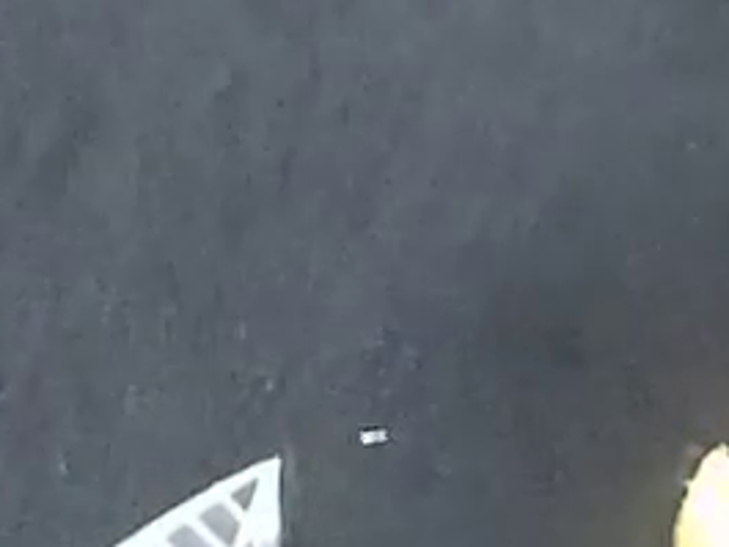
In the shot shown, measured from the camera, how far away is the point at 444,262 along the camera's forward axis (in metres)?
0.18

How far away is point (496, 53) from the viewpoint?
18.1cm

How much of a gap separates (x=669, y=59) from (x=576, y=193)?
0.081 ft

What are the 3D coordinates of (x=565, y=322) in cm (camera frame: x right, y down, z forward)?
(3.0, 0.7, 18.8)

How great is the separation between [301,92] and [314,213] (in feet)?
0.06

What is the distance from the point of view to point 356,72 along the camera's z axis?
0.585ft

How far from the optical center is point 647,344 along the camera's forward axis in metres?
0.19

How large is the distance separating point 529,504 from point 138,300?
6.6 cm

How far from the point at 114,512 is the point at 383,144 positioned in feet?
0.21

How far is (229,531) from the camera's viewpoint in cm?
11.6

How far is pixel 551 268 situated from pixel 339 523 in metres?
0.05

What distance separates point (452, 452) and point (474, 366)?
13 mm

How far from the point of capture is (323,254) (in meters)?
0.18

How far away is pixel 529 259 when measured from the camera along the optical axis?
186 mm

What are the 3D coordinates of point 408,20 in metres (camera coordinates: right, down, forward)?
(0.006, -0.036, 0.179)

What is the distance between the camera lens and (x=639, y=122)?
0.610ft

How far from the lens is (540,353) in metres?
0.19

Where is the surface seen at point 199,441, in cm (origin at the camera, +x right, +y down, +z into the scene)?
(-2.4, 2.4, 18.1)
